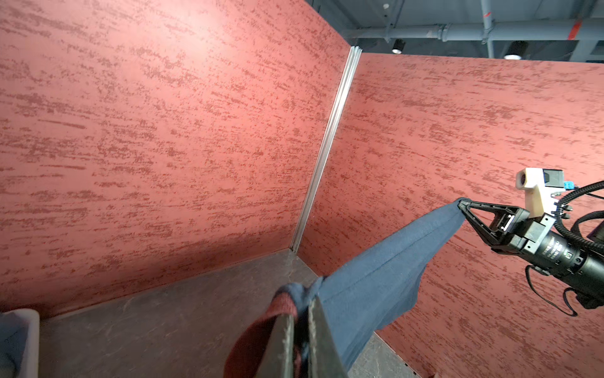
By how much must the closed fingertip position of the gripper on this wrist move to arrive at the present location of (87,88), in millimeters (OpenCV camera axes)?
(-429, -236, 330)

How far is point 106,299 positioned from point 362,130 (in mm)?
1011

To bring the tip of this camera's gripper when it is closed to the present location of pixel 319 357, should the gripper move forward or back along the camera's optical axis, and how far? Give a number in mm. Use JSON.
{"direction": "back", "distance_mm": 33}

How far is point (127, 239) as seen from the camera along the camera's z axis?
593 mm

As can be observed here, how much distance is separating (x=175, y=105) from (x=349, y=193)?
704 mm

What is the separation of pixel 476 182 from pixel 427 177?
130 mm

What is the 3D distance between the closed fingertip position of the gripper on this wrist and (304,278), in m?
0.897

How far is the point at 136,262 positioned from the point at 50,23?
552mm

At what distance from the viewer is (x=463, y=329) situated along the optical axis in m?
0.649

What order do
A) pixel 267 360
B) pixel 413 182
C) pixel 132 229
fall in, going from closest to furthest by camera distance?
pixel 267 360
pixel 132 229
pixel 413 182

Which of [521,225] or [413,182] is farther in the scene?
[413,182]

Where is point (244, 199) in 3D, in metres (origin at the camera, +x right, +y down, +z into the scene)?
(-0.214, 0.045, 0.810)

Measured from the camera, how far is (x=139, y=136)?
515 millimetres

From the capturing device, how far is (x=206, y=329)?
2.019 feet

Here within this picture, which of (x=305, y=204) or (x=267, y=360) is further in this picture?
(x=305, y=204)

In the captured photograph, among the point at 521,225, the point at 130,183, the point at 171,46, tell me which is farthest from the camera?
the point at 130,183

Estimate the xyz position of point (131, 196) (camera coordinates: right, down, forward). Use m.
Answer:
(-0.446, 0.024, 0.556)

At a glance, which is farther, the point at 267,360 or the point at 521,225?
the point at 521,225

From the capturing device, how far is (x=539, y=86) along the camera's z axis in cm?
54.8

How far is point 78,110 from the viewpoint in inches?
16.93

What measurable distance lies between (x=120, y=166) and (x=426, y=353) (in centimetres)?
106.9

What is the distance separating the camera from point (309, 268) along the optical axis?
1.010 meters

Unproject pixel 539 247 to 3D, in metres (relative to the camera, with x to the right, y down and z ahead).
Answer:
(0.362, 0.086, 0.319)

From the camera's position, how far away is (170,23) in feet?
1.525

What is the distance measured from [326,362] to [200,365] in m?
0.658

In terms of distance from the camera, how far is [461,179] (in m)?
0.661

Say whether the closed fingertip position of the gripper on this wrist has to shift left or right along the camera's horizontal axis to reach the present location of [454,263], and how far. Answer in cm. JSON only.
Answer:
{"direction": "right", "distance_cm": 48.1}
